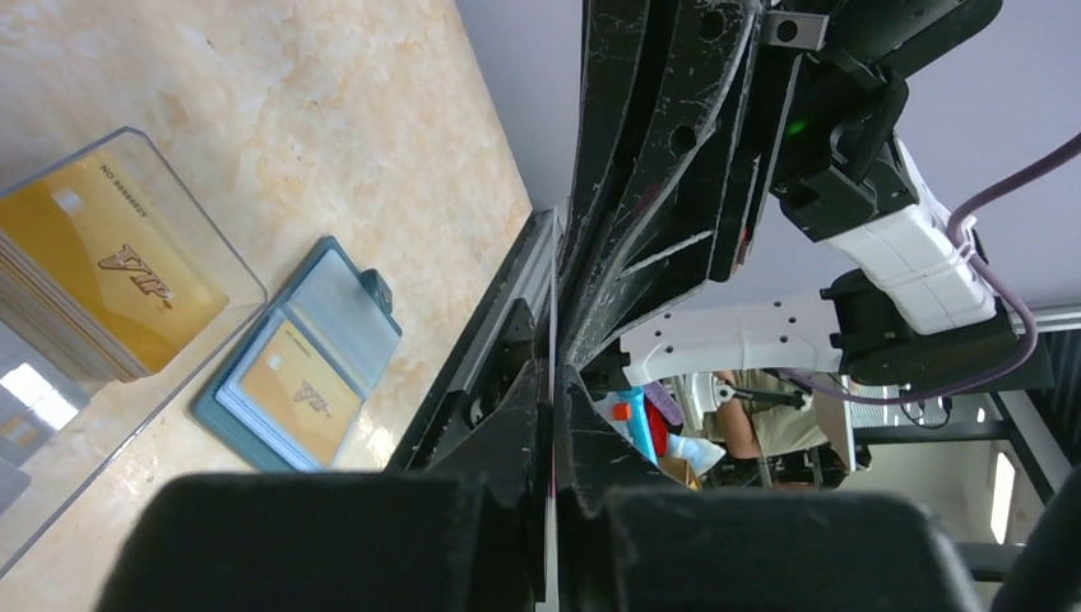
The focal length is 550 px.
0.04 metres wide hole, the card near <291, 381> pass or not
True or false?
False
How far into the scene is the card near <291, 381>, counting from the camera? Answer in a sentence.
The camera is 0.340 metres from the card near <291, 381>.
